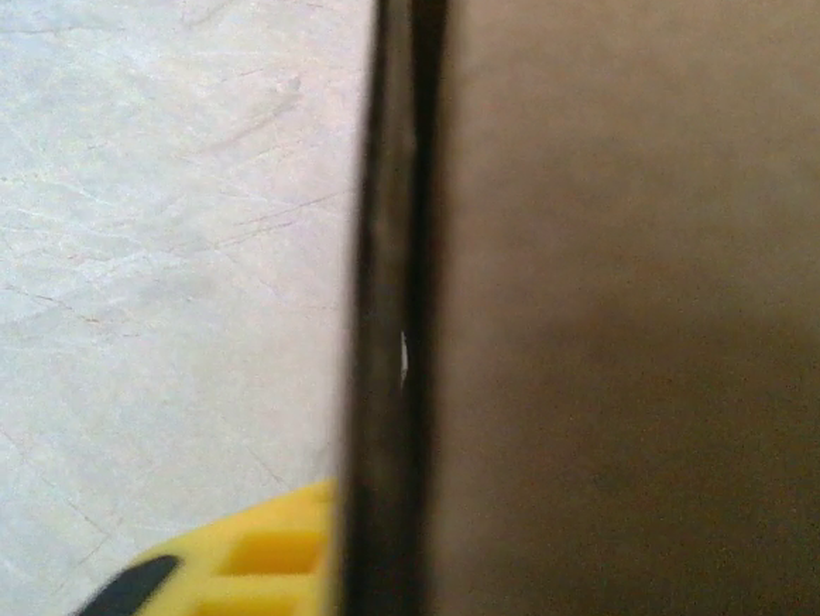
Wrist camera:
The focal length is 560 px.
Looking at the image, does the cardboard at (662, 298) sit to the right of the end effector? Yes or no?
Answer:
Yes.
